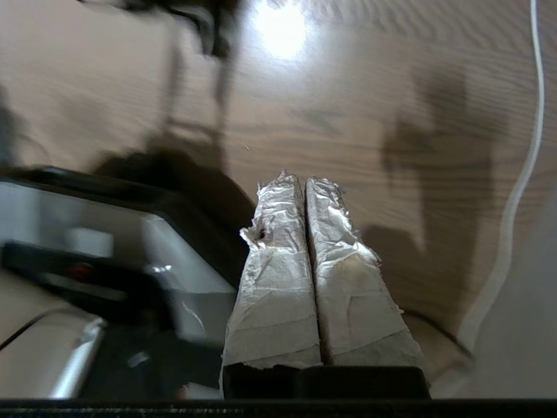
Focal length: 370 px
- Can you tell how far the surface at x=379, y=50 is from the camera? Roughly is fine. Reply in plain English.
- The distance between the lens and the surface at x=379, y=50 is 58 centimeters.
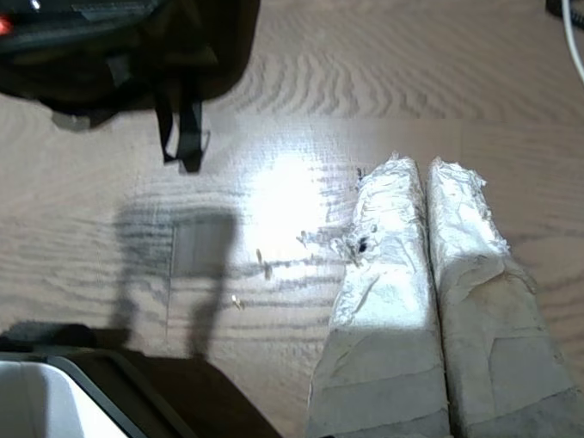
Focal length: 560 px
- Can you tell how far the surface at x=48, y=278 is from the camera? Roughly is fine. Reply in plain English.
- The distance between the lens and the surface at x=48, y=278 is 67 centimeters.
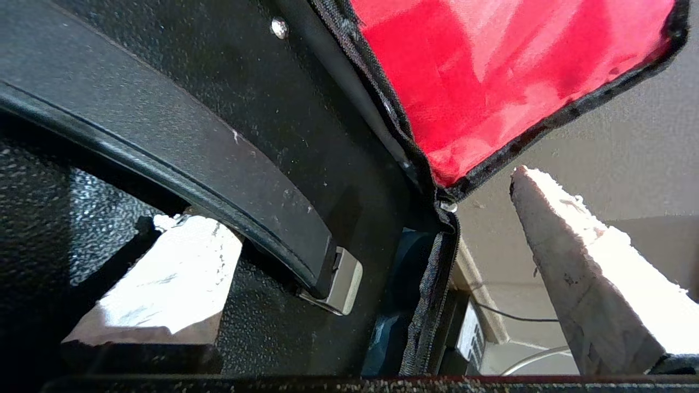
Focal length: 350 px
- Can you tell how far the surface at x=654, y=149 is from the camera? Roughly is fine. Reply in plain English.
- The distance between the lens and the surface at x=654, y=149 is 31 centimeters.
